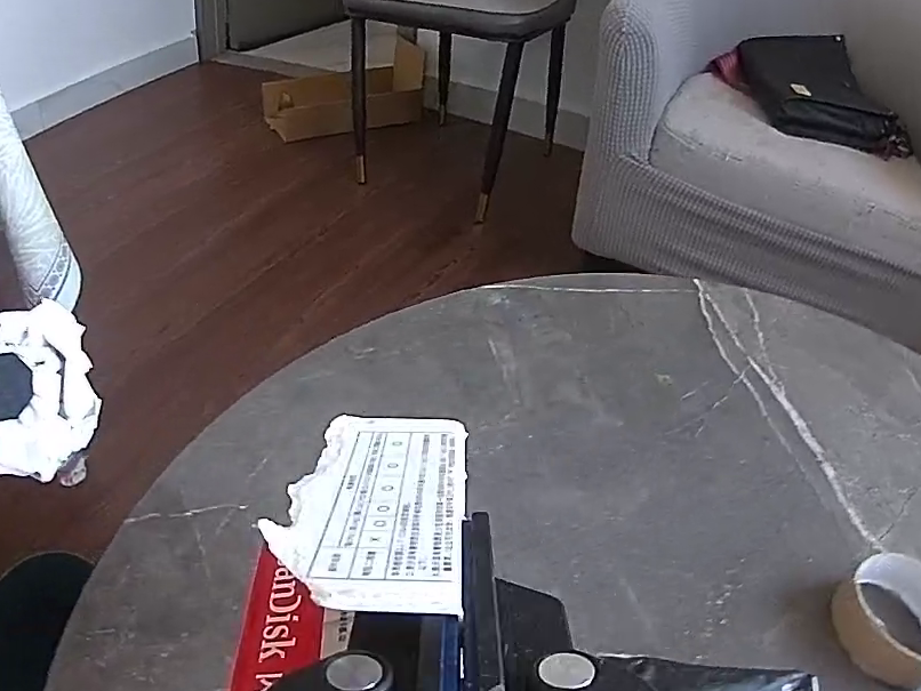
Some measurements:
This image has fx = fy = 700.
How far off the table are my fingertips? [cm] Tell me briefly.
The drop is 9.6 cm.
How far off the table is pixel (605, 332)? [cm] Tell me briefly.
It's 0.0 cm up.
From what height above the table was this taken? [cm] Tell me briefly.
It's 20.8 cm up.
